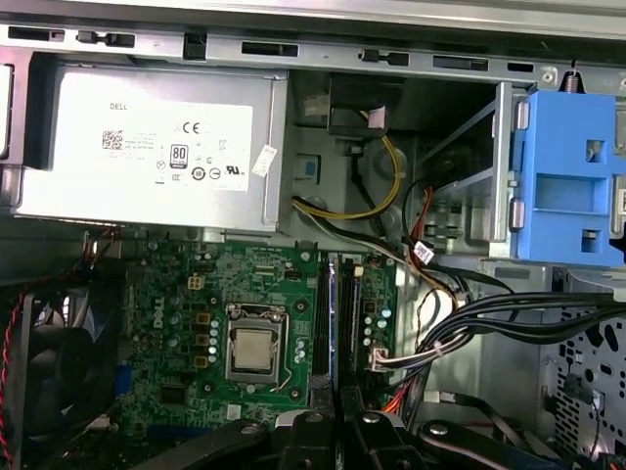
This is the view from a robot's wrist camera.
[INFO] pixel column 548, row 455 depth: 0.308 meters
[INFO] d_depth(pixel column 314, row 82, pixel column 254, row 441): 0.117 meters
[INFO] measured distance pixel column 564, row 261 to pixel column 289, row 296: 0.209 meters
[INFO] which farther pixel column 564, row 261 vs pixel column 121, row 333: Pixel column 121, row 333
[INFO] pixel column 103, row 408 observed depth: 0.264 meters
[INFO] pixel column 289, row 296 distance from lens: 0.332 meters
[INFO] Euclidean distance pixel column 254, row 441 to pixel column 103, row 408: 0.220 meters
